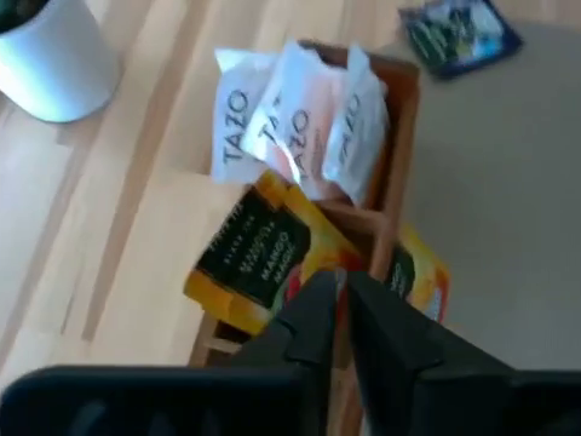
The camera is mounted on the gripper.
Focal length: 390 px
Input: How far away does pixel (295, 22) sit from the point where this was shot?
[A] 11.5 in [B] 22.5 in
Output: A
Input: How far is pixel (126, 165) located from pixel (575, 343)?
[A] 22.6 in [B] 11.4 in [C] 44.9 in
Output: B
Input: which is deeper pixel (126, 165) or pixel (466, 307)
[A] pixel (466, 307) [B] pixel (126, 165)
Output: B
Input: From this vantage point, how far off is pixel (575, 343)?
[A] 8.3 in [B] 12.0 in
Output: A
Input: From the camera, how far is pixel (395, 323)?
[A] 6.1 in [B] 2.9 in [C] 1.3 in [D] 0.6 in
Output: B
Input: depth from camera for pixel (561, 108)
[A] 10.2 in [B] 18.6 in [C] 5.6 in
Output: A
Input: I want to know how far pixel (563, 262) is from the camera.
[A] 8.9 in [B] 5.9 in
Output: A
